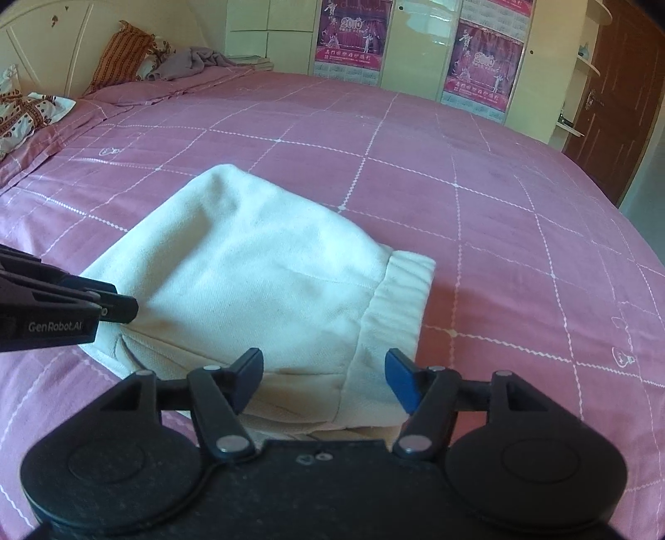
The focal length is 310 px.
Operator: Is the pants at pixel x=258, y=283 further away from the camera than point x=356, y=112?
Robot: No.
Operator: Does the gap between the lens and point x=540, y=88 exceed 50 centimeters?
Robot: Yes.
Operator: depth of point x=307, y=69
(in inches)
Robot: 59.5 inches.
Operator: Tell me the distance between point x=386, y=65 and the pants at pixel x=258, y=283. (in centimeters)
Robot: 170.8 centimeters.
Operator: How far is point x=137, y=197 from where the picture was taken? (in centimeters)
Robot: 35.7 centimeters.
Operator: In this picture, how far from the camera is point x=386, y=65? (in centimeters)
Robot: 139.2 centimeters.
